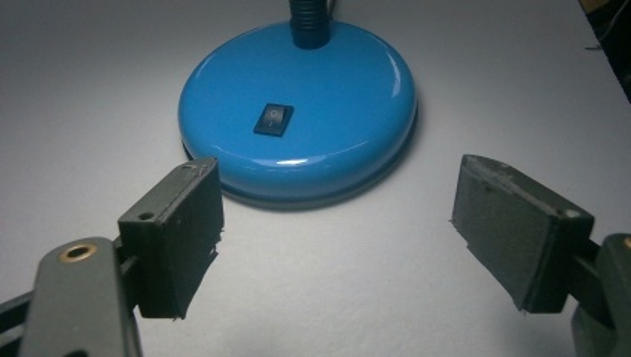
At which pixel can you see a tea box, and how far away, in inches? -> I can't tell, because I don't see any tea box.
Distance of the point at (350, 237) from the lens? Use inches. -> Roughly 6.2 inches
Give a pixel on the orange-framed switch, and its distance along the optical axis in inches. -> This image doesn't seem to have an orange-framed switch in it.
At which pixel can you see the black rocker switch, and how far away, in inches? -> (273, 118), 6.5 inches
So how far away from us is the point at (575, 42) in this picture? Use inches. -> Roughly 8.9 inches
